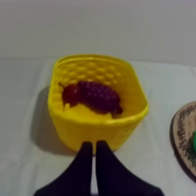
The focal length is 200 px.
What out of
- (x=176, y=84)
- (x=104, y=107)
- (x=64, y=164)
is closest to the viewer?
(x=64, y=164)

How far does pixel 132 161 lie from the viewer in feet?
1.332

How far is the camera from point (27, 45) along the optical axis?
2.261 ft

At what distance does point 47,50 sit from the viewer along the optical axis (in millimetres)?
708

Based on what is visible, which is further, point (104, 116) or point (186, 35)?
point (186, 35)

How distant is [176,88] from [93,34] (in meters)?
0.340

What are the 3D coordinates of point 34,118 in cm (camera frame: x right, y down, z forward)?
(-15.7, 5.0, 48.0)

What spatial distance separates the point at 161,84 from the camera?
2.119 ft

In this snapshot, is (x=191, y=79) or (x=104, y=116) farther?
(x=191, y=79)

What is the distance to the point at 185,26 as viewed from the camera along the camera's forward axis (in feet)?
2.229

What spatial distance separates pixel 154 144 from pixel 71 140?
195mm

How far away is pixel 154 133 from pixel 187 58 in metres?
0.442

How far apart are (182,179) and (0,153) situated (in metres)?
0.391

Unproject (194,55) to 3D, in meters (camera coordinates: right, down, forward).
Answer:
(0.398, -0.175, 0.752)

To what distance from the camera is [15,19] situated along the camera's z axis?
0.626 metres

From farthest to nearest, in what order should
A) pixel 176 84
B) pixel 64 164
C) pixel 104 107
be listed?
pixel 176 84 > pixel 104 107 > pixel 64 164

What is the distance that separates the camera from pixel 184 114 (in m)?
0.519

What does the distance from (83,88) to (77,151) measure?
0.175 m

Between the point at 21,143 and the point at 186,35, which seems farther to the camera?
the point at 186,35

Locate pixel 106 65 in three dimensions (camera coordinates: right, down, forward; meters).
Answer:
(0.021, -0.086, 0.529)

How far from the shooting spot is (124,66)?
0.501 metres

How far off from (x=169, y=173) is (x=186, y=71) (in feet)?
1.582

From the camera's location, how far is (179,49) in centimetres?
73.6
